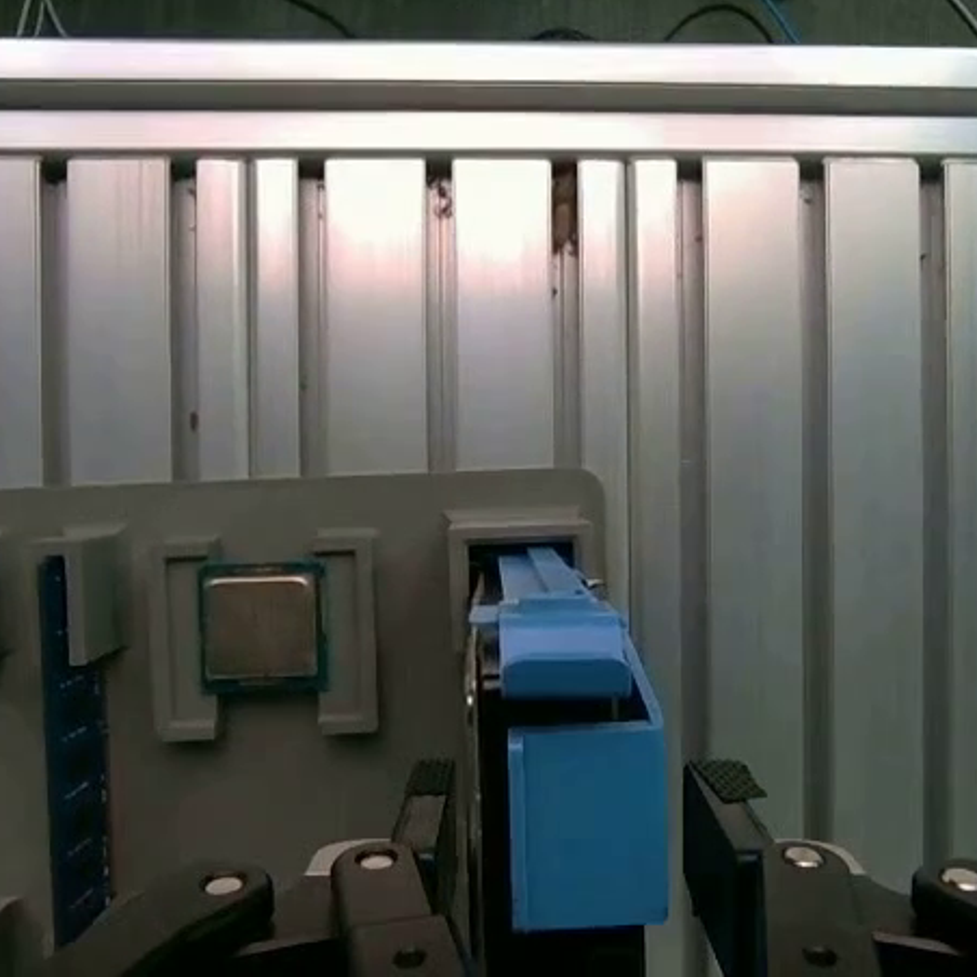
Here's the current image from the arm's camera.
The small square chip measures 1.4in across.
Comparing the disk with the blue strip, the nearer to the camera is the disk.
